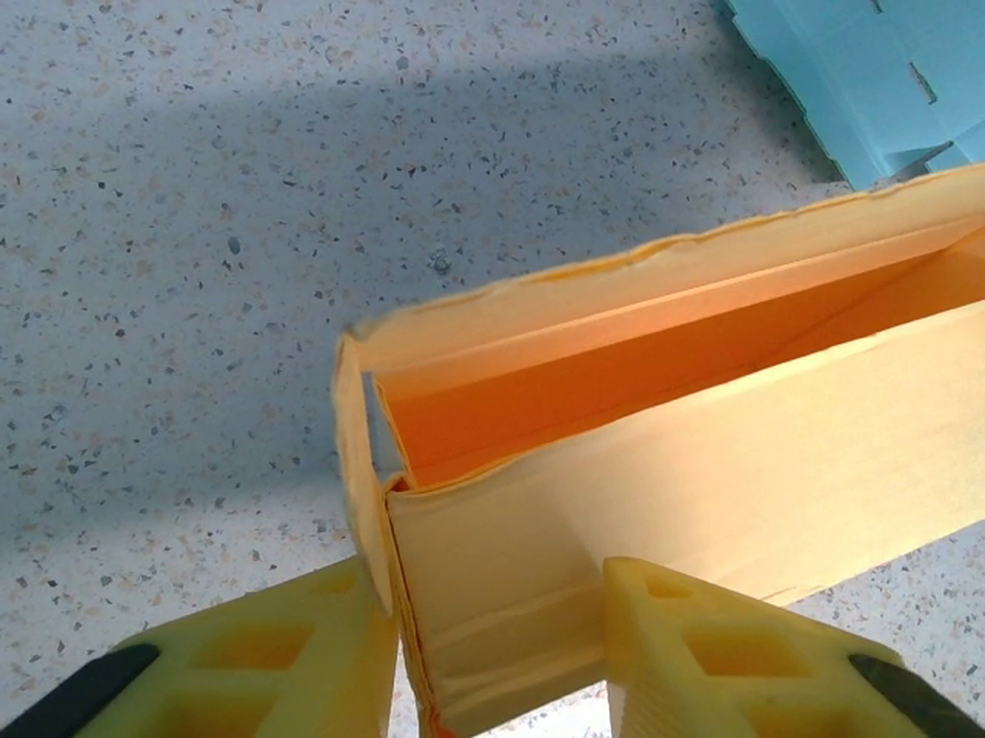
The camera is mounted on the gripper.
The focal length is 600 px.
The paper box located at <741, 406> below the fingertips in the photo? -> no
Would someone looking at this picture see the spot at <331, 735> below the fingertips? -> yes
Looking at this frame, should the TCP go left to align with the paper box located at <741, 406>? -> no
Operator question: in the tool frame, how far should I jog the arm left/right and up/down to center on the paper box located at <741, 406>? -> 4.0cm to the right / 2.1cm up
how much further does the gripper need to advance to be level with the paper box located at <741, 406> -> 2.0cm
